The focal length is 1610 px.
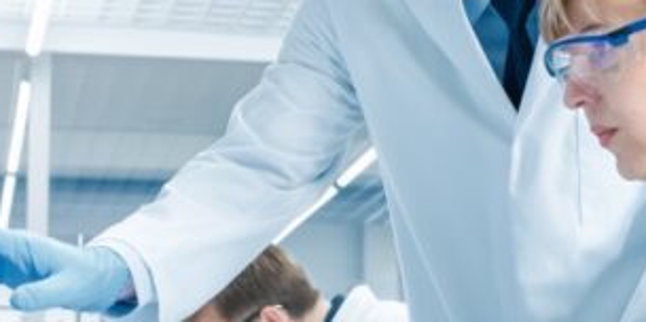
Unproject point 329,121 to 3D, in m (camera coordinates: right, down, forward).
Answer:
(0.01, -0.06, 2.30)

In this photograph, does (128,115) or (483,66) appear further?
(128,115)

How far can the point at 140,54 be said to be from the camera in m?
6.33

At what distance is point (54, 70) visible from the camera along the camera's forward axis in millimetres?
6605

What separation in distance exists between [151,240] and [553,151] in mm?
515

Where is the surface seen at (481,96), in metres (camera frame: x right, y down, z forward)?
(0.21, -0.08, 2.07)

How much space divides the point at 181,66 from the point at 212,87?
0.33m

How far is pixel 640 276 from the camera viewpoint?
203 centimetres

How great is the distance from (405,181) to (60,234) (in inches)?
195

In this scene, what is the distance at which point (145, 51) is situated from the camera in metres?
6.33

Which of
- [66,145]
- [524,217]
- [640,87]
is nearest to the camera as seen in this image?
[640,87]

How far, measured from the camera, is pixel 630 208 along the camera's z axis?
2026 mm

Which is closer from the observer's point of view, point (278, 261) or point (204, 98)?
point (278, 261)

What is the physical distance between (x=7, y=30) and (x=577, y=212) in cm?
455

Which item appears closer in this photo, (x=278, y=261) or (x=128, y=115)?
(x=278, y=261)

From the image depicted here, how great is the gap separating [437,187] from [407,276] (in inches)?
6.5

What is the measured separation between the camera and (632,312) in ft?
6.06

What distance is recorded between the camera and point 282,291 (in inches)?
150

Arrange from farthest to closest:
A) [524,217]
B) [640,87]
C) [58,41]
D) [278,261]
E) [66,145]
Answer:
[66,145] → [58,41] → [278,261] → [524,217] → [640,87]

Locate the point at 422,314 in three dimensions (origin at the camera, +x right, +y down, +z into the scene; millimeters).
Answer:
(136, 209, 2191)

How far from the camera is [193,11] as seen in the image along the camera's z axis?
6.08 meters

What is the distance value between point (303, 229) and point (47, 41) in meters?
2.73

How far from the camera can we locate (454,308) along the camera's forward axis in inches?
83.5
